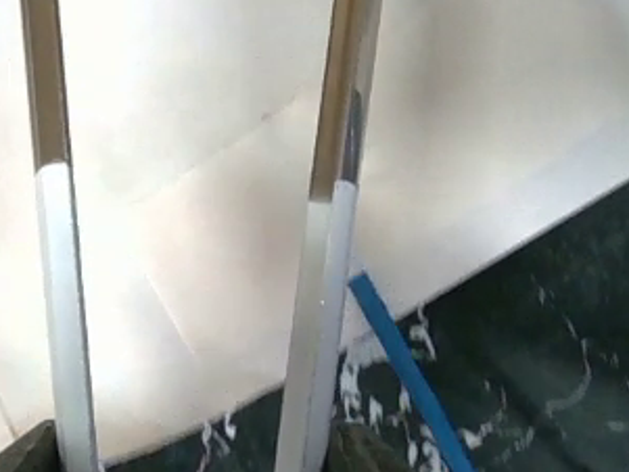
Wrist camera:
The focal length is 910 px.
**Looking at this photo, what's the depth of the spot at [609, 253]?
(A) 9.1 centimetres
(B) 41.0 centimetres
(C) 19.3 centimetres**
C

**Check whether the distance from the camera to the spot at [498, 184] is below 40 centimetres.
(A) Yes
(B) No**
A

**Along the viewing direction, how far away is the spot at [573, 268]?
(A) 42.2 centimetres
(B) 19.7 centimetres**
B

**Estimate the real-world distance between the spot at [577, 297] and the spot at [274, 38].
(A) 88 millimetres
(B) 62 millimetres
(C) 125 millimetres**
A

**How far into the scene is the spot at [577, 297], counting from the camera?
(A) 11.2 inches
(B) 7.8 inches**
B

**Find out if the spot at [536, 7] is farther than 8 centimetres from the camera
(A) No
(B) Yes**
B

